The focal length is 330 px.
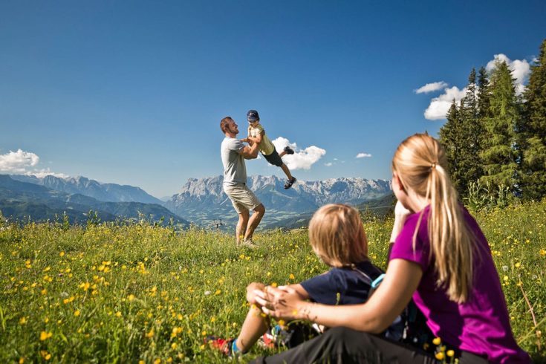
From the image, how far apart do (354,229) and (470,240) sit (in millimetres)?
715

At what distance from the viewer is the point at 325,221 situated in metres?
2.35

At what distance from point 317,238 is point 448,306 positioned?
903 mm

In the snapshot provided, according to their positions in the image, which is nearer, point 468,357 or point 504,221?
point 468,357

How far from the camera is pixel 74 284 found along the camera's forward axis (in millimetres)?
4738

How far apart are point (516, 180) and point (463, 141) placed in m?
9.52

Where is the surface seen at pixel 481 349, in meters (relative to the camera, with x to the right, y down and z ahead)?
(1.19, 0.96, 1.88)

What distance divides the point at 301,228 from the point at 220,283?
686 cm

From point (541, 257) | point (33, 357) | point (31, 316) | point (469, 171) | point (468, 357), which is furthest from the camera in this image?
point (469, 171)

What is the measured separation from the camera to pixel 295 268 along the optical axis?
523cm

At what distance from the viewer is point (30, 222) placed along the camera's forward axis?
1058 centimetres

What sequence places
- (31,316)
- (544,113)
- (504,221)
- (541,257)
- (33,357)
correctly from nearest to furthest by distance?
(33,357) < (31,316) < (541,257) < (504,221) < (544,113)

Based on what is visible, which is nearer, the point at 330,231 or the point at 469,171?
the point at 330,231

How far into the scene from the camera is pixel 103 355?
2.65 meters

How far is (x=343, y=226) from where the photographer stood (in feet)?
7.66

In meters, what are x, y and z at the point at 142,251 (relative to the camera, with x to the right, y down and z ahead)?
(-2.68, 1.42, 6.74)

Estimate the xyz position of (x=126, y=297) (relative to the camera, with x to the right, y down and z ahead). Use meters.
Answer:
(-1.64, 1.29, 3.68)

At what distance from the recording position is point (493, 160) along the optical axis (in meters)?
33.6

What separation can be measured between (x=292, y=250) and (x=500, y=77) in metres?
36.5

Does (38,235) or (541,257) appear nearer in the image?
(541,257)

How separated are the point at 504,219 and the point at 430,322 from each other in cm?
825

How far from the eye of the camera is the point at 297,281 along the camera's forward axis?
4715 mm

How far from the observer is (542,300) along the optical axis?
3629 mm
